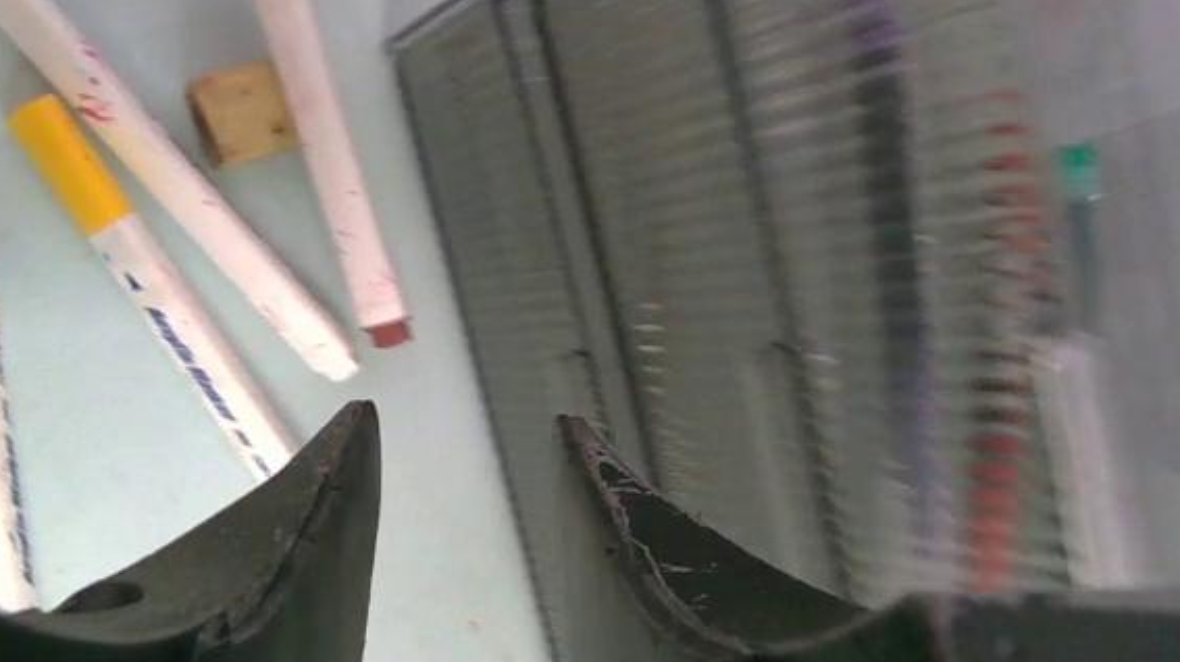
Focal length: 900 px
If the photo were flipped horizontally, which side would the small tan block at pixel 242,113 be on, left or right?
right
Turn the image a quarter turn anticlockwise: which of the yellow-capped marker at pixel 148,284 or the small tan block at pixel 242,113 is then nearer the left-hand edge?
the small tan block
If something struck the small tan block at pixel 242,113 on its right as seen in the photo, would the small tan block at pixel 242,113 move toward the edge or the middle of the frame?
the edge
